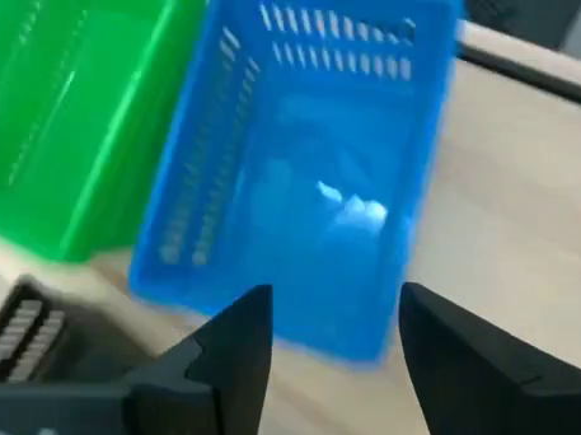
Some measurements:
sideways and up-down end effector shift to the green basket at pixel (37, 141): 178 millimeters left and 17 millimeters up
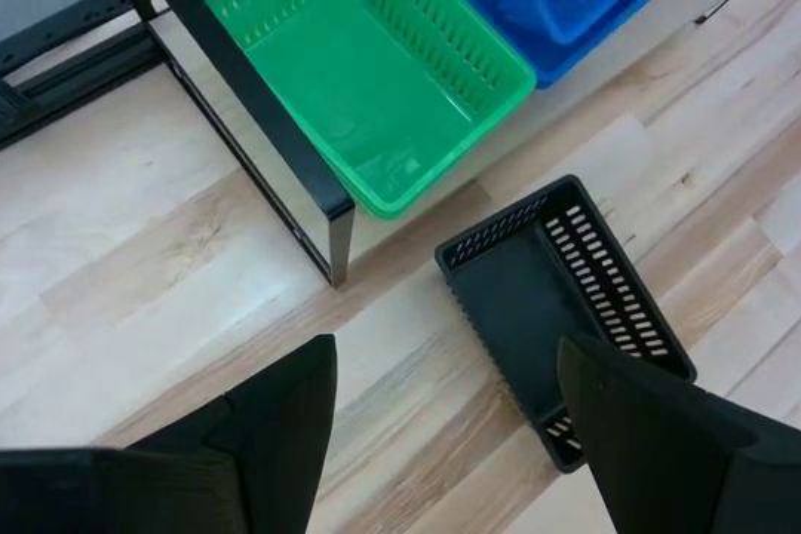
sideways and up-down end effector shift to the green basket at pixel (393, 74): 17 millimeters left and 69 millimeters up
